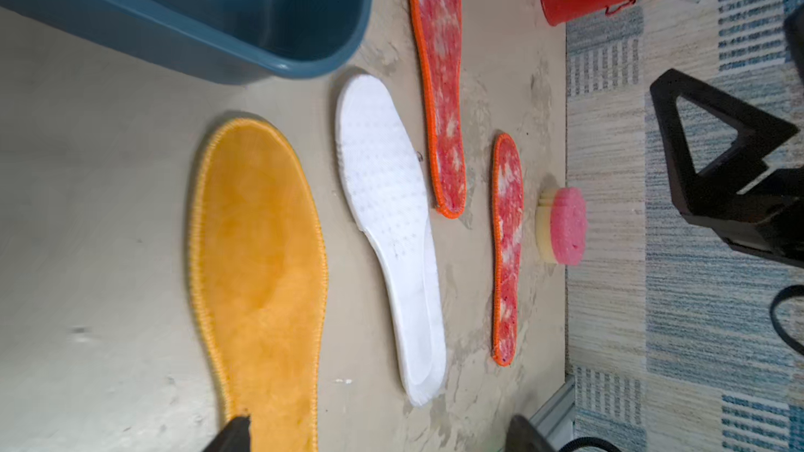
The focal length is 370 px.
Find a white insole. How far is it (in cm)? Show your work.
Location: (381, 173)
Endpoints: (351, 78), (443, 379)
Size in the image = sqrt((443 - 351)**2 + (379 - 78)**2) = 315 px
Real size ~ 23.3 cm
Depth = focal length * real size / size in the image = 370 * 23.3 / 315 = 27.4 cm
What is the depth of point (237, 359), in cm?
18.5
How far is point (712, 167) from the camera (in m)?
0.22
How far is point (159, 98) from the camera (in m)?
0.16
